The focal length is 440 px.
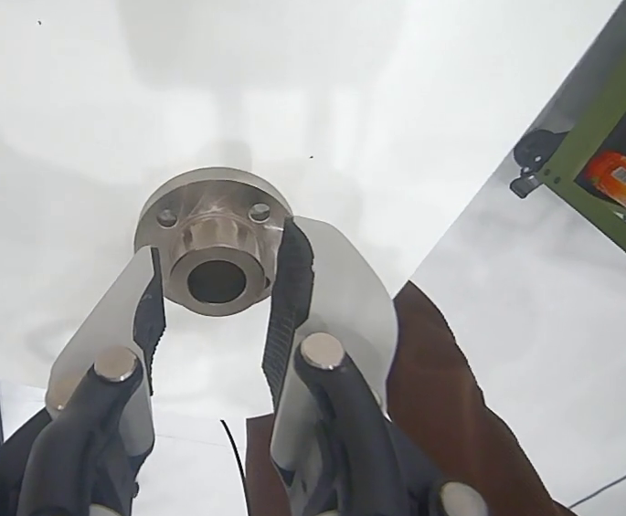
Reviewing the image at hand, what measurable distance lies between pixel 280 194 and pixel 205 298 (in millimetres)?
43

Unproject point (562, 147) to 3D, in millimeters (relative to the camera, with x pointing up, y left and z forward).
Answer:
(190, -422, 819)

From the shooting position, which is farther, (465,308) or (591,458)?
(591,458)

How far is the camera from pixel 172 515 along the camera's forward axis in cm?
158.3

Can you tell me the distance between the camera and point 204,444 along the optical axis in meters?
1.340

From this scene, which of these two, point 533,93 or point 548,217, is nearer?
point 533,93

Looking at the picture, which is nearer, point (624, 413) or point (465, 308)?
point (465, 308)

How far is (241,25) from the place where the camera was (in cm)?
11.4

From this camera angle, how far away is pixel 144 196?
0.140m

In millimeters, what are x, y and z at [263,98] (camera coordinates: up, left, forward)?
(47, 15, 127)

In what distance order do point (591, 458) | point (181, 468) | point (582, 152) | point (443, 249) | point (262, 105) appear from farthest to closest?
1. point (591, 458)
2. point (181, 468)
3. point (443, 249)
4. point (582, 152)
5. point (262, 105)

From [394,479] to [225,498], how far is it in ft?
5.684

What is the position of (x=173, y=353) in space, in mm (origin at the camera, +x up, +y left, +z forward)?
(-43, 63, 189)

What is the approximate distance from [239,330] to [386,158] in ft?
0.303

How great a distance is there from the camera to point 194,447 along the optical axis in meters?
1.338

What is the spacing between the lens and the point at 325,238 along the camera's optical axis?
0.122 m

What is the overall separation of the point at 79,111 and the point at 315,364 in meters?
0.100

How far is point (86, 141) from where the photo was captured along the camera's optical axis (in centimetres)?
12.5

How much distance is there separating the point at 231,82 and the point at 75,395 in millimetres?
92

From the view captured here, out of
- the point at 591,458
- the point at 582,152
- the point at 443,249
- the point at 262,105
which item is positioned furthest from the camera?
the point at 591,458

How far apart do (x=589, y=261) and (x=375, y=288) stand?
1212 mm

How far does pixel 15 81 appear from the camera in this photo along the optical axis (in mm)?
110

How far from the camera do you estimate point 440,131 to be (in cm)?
14.4
